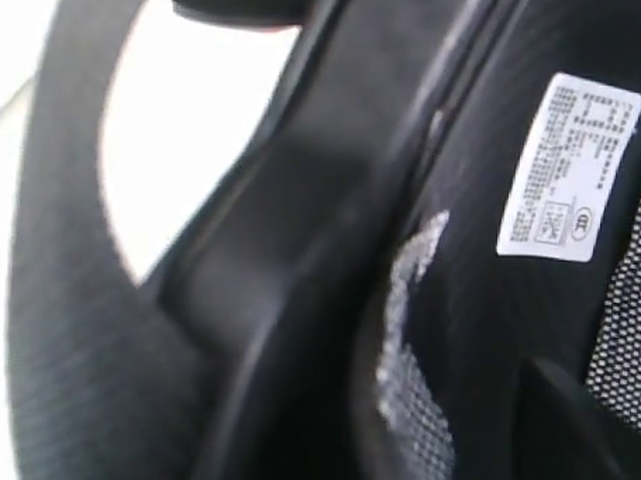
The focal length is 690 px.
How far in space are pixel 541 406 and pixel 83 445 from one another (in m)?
0.063

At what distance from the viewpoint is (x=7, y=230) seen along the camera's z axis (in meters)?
0.208

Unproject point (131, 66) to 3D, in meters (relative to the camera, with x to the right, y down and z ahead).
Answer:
(-0.056, -0.051, 0.209)

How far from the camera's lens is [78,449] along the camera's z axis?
70 mm

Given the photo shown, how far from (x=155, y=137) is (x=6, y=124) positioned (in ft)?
0.144

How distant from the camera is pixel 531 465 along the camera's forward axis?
0.106 m

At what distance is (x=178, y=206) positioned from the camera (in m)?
0.204

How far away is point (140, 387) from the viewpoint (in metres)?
0.073

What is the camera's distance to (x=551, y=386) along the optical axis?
0.102 meters

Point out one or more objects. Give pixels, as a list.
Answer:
- white label (571, 166)

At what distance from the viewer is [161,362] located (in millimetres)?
75

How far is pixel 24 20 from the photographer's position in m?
0.196

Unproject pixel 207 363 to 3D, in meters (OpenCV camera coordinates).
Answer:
(-0.012, 0.013, 0.077)

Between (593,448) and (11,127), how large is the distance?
18.6 cm
